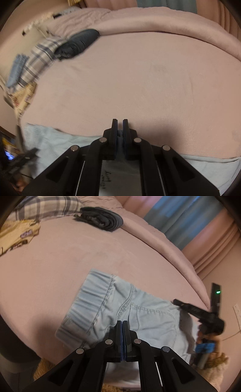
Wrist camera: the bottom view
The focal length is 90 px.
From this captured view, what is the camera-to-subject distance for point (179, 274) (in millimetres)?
576

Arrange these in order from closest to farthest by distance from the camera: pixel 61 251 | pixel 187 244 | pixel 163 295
pixel 61 251, pixel 163 295, pixel 187 244

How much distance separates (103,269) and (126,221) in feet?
1.755

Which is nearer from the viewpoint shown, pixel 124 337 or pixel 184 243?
pixel 124 337

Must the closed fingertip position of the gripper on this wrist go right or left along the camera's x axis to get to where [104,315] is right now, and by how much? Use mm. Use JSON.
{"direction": "left", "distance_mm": 22}

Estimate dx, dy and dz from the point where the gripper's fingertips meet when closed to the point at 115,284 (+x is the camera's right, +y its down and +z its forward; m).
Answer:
(-0.009, -0.060, 0.029)

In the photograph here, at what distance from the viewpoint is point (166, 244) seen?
0.544 metres

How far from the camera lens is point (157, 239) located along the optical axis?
520 mm

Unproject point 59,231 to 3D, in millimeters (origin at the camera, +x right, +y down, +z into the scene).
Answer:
(-210, -233, 202)

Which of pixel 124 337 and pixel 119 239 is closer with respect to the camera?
pixel 124 337

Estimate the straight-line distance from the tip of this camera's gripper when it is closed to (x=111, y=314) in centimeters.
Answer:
1.8

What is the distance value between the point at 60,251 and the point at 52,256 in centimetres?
2.7

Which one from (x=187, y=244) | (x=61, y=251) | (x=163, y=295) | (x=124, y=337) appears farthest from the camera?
(x=187, y=244)

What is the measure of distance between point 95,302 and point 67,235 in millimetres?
257

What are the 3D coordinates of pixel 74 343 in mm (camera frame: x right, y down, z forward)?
(-57, 56, 96)

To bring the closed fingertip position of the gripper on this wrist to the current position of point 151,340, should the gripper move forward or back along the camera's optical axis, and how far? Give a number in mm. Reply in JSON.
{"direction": "forward", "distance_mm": 24}

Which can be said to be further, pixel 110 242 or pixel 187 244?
pixel 187 244

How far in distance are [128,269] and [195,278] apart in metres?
0.755

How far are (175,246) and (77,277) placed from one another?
142.9 centimetres

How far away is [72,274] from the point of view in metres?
0.153

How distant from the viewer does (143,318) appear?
0.167 metres

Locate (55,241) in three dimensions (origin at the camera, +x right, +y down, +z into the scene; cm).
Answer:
(-18.0, -16.0, 17.1)

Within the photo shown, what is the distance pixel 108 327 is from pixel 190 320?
325 millimetres

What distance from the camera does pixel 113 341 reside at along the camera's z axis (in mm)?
76

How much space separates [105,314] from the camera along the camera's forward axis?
0.419 feet

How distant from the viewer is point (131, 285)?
0.598ft

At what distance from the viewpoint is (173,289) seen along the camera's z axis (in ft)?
1.122
